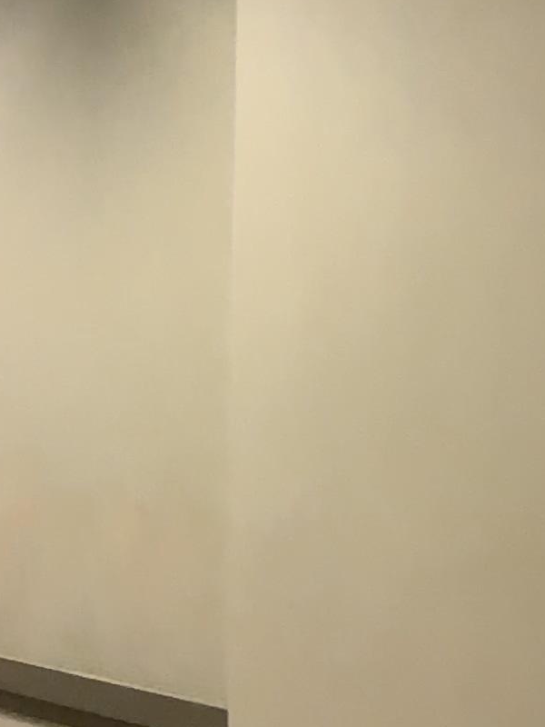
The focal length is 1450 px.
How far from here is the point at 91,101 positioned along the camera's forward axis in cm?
456

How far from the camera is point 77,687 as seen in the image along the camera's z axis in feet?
13.8

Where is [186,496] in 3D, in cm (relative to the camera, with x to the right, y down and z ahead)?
(-25, 38, 426)

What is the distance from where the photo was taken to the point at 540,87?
308cm

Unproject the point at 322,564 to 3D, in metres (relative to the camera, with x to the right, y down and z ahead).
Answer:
(0.12, 0.48, 3.52)

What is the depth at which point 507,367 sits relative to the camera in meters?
3.14

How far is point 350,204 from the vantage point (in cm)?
345

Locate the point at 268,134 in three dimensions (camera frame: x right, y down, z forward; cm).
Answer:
(-1, -58, 364)

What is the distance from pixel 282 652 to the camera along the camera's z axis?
143 inches

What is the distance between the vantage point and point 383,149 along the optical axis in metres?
3.38

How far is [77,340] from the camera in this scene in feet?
15.1

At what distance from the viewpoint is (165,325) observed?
434 cm
